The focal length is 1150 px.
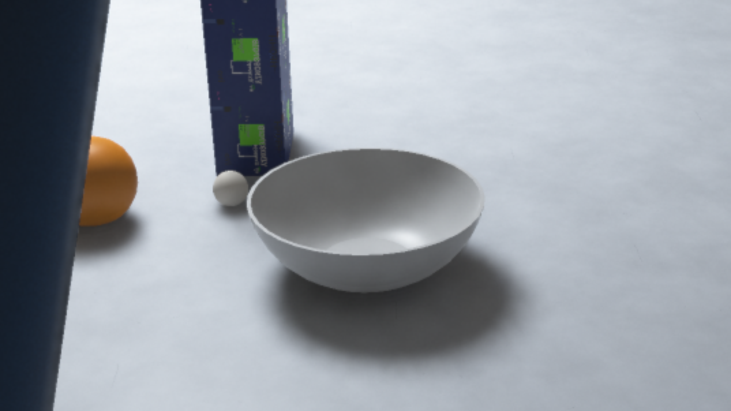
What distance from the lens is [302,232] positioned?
0.931 m

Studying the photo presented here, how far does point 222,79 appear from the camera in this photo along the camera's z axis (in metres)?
1.016

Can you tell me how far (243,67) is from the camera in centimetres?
101.0

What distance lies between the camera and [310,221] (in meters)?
0.942

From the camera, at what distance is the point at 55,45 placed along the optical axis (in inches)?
9.53

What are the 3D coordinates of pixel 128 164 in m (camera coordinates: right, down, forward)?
(-0.198, -0.034, 0.961)

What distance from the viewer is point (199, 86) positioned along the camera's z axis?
49.74 inches

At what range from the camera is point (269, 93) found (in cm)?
102.1

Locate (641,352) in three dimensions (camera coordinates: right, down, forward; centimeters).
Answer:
(19.1, 10.2, 79.6)

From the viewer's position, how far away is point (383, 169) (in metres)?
0.963

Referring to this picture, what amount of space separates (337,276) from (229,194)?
0.200 meters

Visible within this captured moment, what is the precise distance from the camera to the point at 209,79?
1.016 metres

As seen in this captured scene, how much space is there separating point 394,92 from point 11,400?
98.7 centimetres

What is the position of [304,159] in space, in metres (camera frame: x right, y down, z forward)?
(-0.050, -0.038, 0.948)
